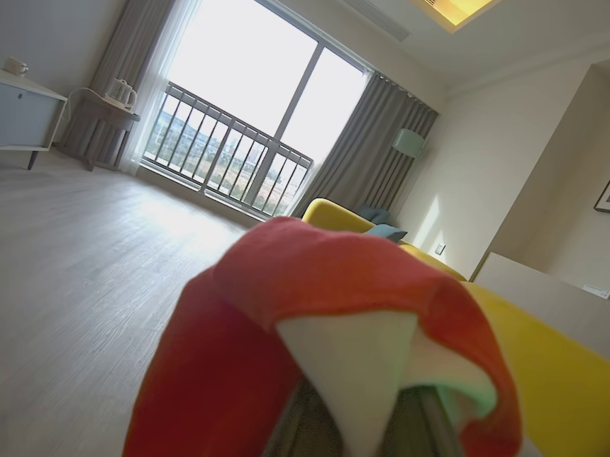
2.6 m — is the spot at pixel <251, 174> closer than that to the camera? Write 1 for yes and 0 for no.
0
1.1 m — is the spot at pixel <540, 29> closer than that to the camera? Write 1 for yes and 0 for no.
0
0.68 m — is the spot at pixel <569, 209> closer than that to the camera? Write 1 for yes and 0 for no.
0
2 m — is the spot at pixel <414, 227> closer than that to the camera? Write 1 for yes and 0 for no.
0
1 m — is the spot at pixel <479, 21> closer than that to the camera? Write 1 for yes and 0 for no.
0
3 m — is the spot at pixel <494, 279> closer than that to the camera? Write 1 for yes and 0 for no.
1
